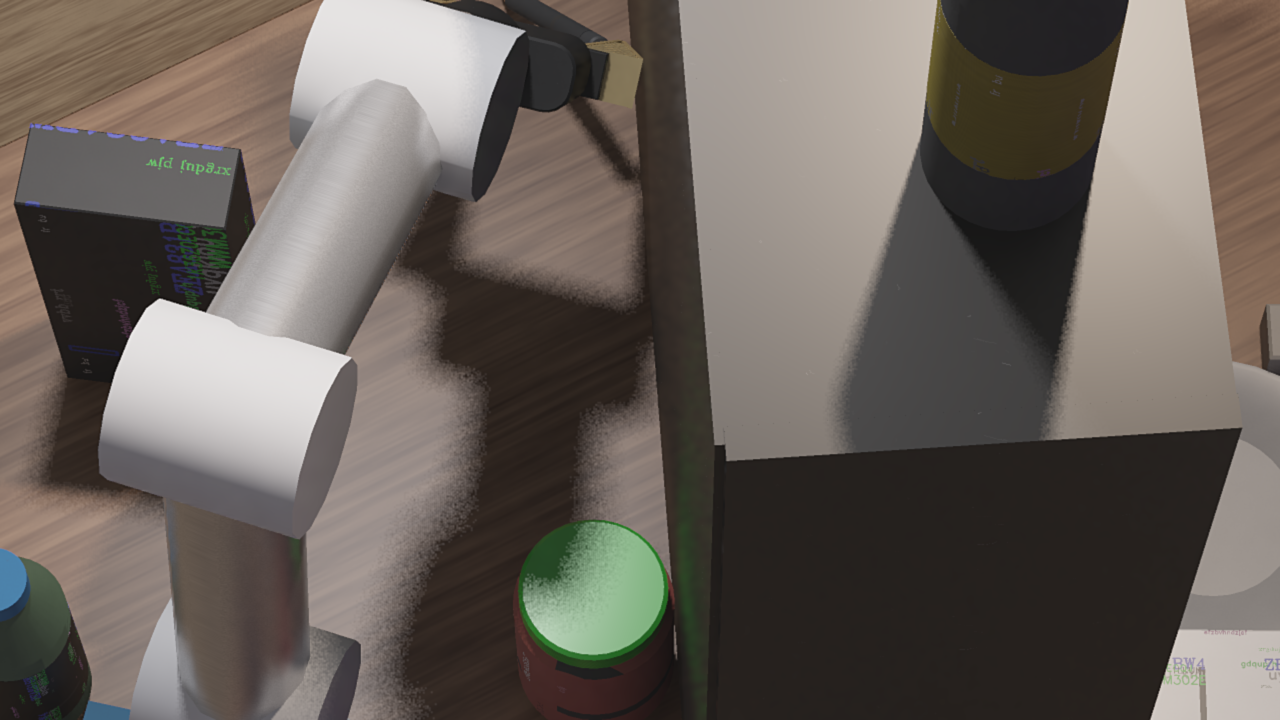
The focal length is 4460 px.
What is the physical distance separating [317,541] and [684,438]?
0.38 meters

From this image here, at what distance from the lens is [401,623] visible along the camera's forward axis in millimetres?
2098

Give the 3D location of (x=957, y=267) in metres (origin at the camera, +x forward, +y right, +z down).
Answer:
(1.501, 0.107, -0.031)

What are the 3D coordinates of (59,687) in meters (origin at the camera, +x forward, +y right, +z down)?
(2.032, -0.264, 0.149)

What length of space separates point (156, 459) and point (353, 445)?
43.9cm

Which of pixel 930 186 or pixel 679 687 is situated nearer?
pixel 930 186

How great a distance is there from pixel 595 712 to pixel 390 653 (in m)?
0.11

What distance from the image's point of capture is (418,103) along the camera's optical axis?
5.910 feet

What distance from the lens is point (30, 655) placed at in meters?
1.99

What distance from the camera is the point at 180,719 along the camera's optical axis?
188.6 cm

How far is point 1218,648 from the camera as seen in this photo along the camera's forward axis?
6.588ft

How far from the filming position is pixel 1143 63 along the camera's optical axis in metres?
1.53

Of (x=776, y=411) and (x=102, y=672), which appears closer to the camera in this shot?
(x=776, y=411)

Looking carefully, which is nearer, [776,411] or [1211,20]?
[776,411]

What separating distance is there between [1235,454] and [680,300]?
1.605 ft

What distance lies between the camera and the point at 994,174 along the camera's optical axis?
146.8cm

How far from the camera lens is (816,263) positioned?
150.2 cm

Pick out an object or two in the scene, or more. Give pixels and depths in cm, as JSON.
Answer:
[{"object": "jar", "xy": [594, 624], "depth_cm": 198.7}]
